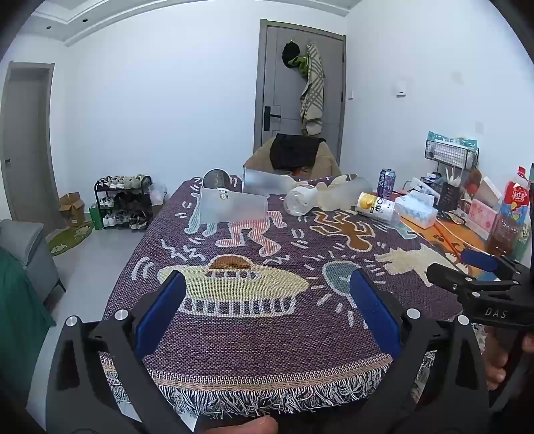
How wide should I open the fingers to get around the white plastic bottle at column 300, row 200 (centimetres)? 6.9
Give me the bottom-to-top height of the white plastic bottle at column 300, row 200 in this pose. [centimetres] 6.1
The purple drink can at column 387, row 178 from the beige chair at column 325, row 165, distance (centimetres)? 44.9
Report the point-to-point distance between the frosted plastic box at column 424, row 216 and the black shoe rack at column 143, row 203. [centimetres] 208.0
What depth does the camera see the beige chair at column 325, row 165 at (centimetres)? 107.5
